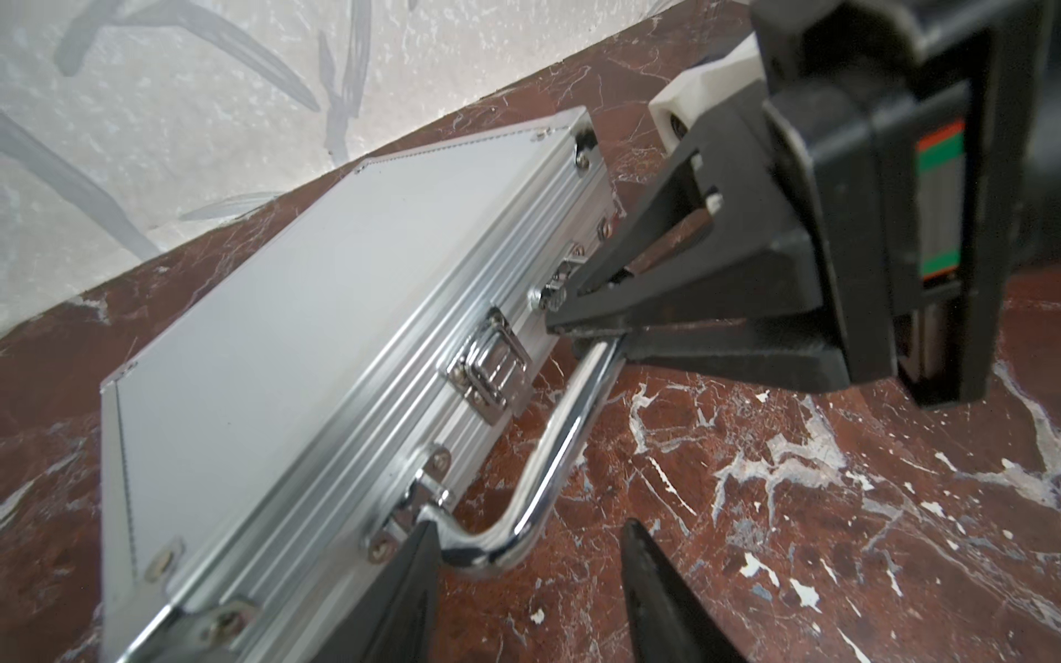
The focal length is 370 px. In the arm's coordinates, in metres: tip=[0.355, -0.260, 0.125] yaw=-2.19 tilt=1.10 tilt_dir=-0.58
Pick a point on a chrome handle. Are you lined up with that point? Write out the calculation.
Chrome handle: pixel (573, 437)
Going straight down, the gripper lands at: (528, 539)
Error right in the picture ≈ 0.013 m
Error up in the picture ≈ 0.024 m
Picture right, in the arm's axes = (cos(yaw), sin(yaw)) = (cos(-2.19), sin(-2.19)) = (-0.580, -0.814)
Picture up, in the arm's axes = (-sin(yaw), cos(yaw)) = (0.814, -0.580)
Move = error right * picture right + error up * picture up = 0.013 * (-0.580, -0.814) + 0.024 * (0.814, -0.580) = (0.012, -0.025) m
New position = tip + move = (0.355, -0.260) + (0.012, -0.025) = (0.367, -0.285) m
Distance to move = sqrt(0.012^2 + (-0.025)^2) = 0.028 m
Lined up (within 0.02 m)? 0.028 >= 0.02, so no
